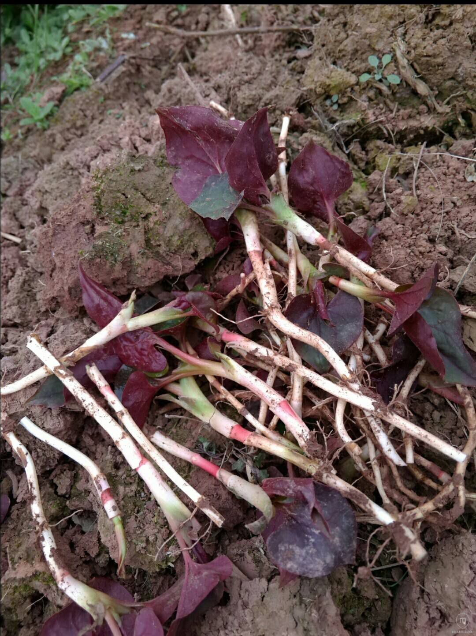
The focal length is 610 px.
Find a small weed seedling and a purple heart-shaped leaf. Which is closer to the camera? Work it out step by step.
Small weed seedling: pixel (380, 70), depth ≈ 33.1 cm
Purple heart-shaped leaf: pixel (308, 528), depth ≈ 25.5 cm
Comparison: 25.5 < 33.1
Answer: purple heart-shaped leaf
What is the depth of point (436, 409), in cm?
28.6
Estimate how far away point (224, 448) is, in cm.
29.7
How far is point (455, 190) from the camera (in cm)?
30.9
